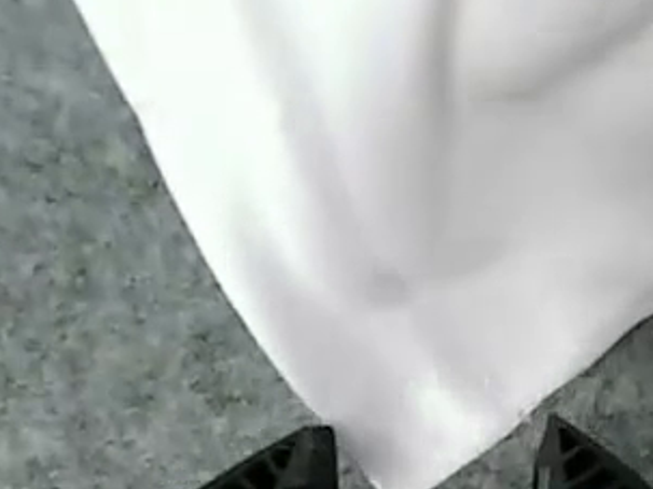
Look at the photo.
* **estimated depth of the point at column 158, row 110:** 125 mm.
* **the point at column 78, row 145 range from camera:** 128 mm.
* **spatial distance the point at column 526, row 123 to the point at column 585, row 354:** 34 mm.
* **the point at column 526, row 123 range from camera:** 124 mm.
